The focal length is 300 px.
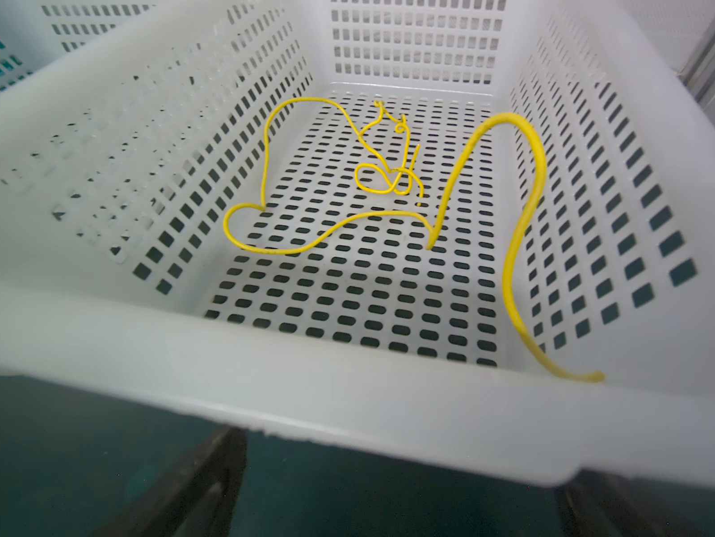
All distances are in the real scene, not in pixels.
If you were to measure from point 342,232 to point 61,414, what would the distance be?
17.4cm

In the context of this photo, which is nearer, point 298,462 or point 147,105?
point 298,462

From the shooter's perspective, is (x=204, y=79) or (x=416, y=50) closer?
(x=204, y=79)

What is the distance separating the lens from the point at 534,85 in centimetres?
22.3

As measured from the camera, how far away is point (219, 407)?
6.1cm

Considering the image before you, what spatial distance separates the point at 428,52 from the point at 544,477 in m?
0.34

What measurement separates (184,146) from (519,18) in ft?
0.95

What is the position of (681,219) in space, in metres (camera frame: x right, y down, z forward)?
(0.104, -0.015, 0.084)

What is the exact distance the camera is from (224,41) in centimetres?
21.4

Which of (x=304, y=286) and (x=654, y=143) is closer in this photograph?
(x=654, y=143)

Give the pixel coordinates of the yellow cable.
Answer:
(380, 213)

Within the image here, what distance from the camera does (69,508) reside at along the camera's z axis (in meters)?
0.15

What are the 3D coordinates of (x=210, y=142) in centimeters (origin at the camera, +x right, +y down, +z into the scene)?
(-9.4, -7.7, 20.7)

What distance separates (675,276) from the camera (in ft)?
0.27

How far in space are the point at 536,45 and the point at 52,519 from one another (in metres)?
0.41

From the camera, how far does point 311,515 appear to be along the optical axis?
0.447 feet

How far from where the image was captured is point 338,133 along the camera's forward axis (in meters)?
0.28

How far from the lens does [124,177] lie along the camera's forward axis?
162mm
